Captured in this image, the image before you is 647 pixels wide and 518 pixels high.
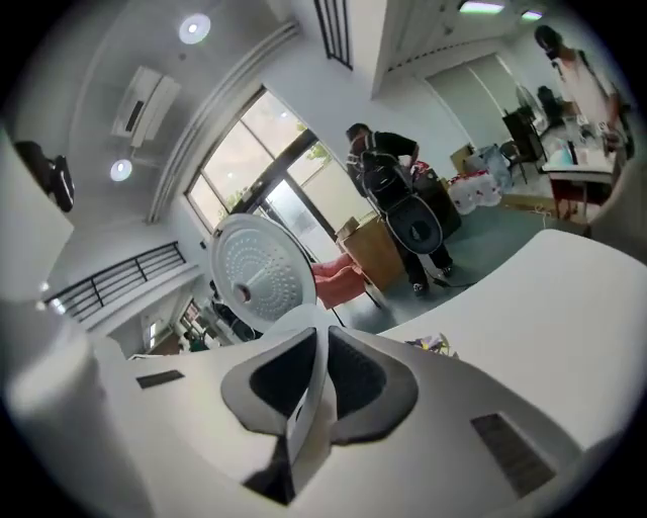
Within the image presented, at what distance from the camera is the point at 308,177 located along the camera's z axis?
288.0cm

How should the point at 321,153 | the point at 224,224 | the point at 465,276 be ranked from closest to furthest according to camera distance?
1. the point at 224,224
2. the point at 465,276
3. the point at 321,153

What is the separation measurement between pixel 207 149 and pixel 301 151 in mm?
2523

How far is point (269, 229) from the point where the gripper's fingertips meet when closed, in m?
0.191

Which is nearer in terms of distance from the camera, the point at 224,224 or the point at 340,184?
the point at 224,224

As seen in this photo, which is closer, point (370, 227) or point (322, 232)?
point (370, 227)

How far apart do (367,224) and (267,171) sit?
2.508 meters

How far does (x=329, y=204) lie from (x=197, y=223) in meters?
3.638

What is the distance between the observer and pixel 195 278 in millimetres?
3961

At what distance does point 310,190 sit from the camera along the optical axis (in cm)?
297.1

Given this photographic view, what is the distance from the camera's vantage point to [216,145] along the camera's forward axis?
9.114ft

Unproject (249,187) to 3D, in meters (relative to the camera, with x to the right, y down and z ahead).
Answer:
(-1.677, -1.487, 3.095)

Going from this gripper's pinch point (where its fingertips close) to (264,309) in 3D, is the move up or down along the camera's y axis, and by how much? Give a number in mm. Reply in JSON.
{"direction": "down", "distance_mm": 65}

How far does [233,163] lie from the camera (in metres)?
2.922

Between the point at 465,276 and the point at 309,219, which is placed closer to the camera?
the point at 465,276

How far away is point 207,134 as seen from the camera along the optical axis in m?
2.656

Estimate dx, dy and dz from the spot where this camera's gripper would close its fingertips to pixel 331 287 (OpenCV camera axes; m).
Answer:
(0.097, 0.358, 1.698)

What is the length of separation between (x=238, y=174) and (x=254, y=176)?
44.8 cm

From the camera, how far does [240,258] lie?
28.0 cm

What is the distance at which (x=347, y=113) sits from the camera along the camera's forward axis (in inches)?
83.13

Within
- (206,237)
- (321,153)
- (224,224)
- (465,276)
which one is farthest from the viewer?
(206,237)

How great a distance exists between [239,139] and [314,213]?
8.153ft

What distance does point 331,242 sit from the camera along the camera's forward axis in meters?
3.331

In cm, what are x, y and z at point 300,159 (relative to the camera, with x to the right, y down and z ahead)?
(-45.6, -188.6, 276.0)

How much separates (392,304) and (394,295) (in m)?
0.125

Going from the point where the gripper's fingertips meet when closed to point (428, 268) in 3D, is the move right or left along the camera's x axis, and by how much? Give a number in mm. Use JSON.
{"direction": "right", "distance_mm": 1283}

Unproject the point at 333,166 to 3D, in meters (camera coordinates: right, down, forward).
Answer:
(0.184, -1.682, 2.712)
